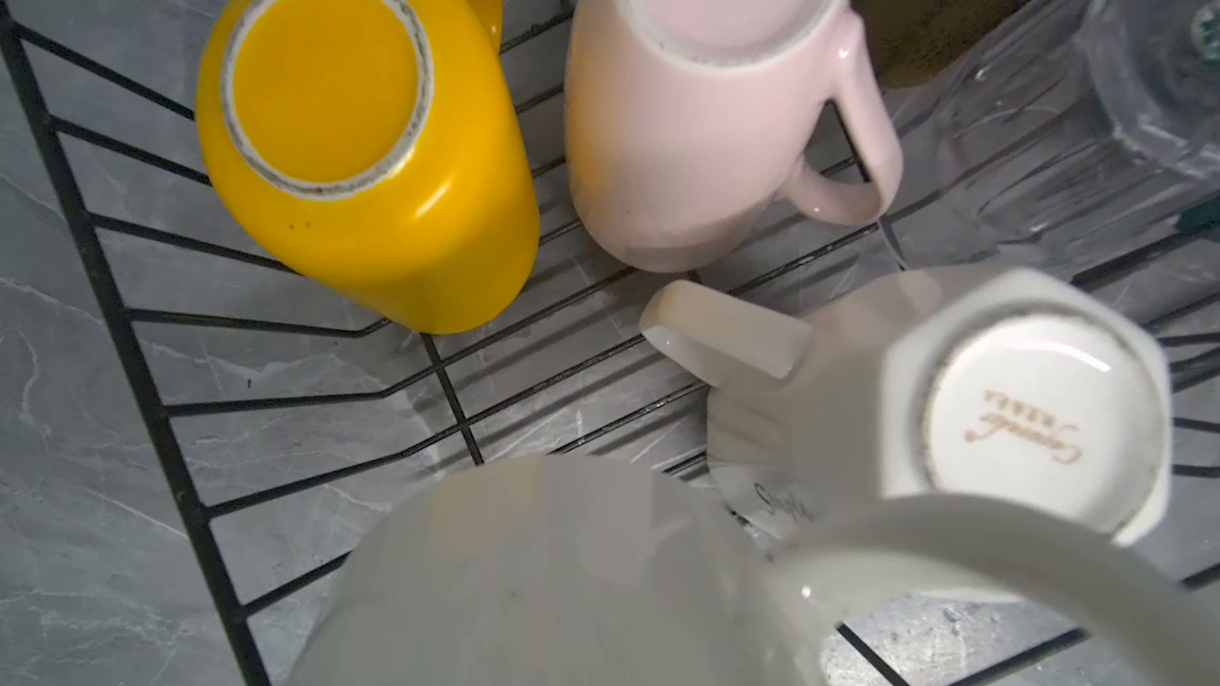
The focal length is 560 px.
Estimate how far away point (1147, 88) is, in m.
0.133
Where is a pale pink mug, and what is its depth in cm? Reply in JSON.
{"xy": [717, 39], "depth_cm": 12.3}
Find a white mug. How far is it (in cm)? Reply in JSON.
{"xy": [964, 379], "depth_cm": 11.1}
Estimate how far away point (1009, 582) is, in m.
0.063
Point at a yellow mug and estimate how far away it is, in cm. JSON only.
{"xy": [357, 123], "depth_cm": 13.2}
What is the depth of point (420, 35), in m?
0.130
